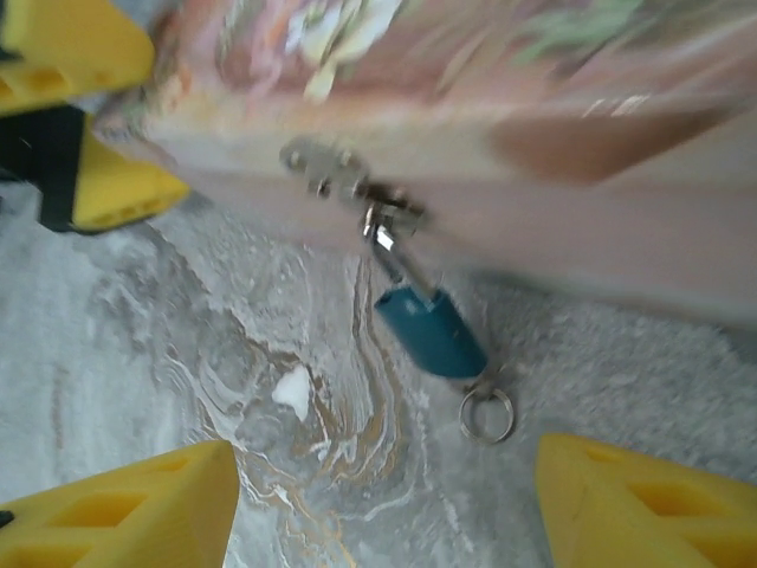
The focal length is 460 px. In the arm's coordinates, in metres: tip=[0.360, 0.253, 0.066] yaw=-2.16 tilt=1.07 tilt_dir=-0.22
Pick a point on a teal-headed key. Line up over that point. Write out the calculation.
Teal-headed key: at (432, 333)
Where the gripper would land: (480, 481)
Gap right in the image ≈ 0.006 m (measured parallel to the ground, though from here the point appears left of the landing spot)
Gap up in the image ≈ 0.031 m
Image right, in the arm's axes = (cos(yaw), sin(yaw)) = (cos(-2.16), sin(-2.16)) = (-0.556, -0.831)
Image up, in the arm's axes = (-sin(yaw), cos(yaw)) = (0.831, -0.556)
Move = gap right × image right + gap up × image up = 0.006 × (-0.556, -0.831) + 0.031 × (0.831, -0.556) = (0.022, -0.022) m
Goal = tip + move = (0.360, 0.253) + (0.022, -0.022) = (0.382, 0.231) m
Length of the move = √(0.022² + (-0.022)²) = 0.031 m
Lined up before the move (within 0.02 m)? 0.031 ≥ 0.02, so no
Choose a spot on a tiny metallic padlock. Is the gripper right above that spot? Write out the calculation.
Tiny metallic padlock: at (383, 231)
Where the gripper would land: (480, 481)
Gap right in the image ≈ 0.008 m (measured parallel to the ground, though from here the point appears left of the landing spot)
Gap up in the image ≈ 0.047 m
Image right, in the arm's axes = (cos(yaw), sin(yaw)) = (cos(-2.16), sin(-2.16)) = (-0.556, -0.831)
Image up, in the arm's axes = (-sin(yaw), cos(yaw)) = (0.831, -0.556)
Move = gap right × image right + gap up × image up = 0.008 × (-0.556, -0.831) + 0.047 × (0.831, -0.556) = (0.035, -0.033) m
Goal = tip + move = (0.360, 0.253) + (0.035, -0.033) = (0.395, 0.220) m
Length of the move = √(0.035² + (-0.033)²) = 0.048 m
Lined up (within 0.02 m)? 0.048 ≥ 0.02, so no
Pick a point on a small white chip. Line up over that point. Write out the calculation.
Small white chip: at (290, 392)
Where the gripper would land: (480, 481)
Gap right in the image ≈ -0.074 m
Gap up in the image ≈ 0.038 m
Image right, in the arm's axes = (cos(yaw), sin(yaw)) = (cos(-2.16), sin(-2.16)) = (-0.556, -0.831)
Image up, in the arm's axes = (-sin(yaw), cos(yaw)) = (0.831, -0.556)
Move = gap right × image right + gap up × image up = -0.074 × (-0.556, -0.831) + 0.038 × (0.831, -0.556) = (0.073, 0.040) m
Goal = tip + move = (0.360, 0.253) + (0.073, 0.040) = (0.433, 0.293) m
Length of the move = √(0.073² + 0.040²) = 0.083 m
Lined up before the move (within 0.02 m)? 0.083 ≥ 0.02, so no
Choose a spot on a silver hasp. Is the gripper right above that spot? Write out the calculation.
Silver hasp: at (317, 163)
Where the gripper would land: (480, 481)
Gap right in the image ≈ 0.005 m (measured parallel to the ground, though from here the point appears left of the landing spot)
Gap up in the image ≈ 0.053 m
Image right, in the arm's axes = (cos(yaw), sin(yaw)) = (cos(-2.16), sin(-2.16)) = (-0.556, -0.831)
Image up, in the arm's axes = (-sin(yaw), cos(yaw)) = (0.831, -0.556)
Move = gap right × image right + gap up × image up = 0.005 × (-0.556, -0.831) + 0.053 × (0.831, -0.556) = (0.041, -0.034) m
Goal = tip + move = (0.360, 0.253) + (0.041, -0.034) = (0.401, 0.219) m
Length of the move = √(0.041² + (-0.034)²) = 0.053 m
Lined up (within 0.02 m)? 0.053 ≥ 0.02, so no
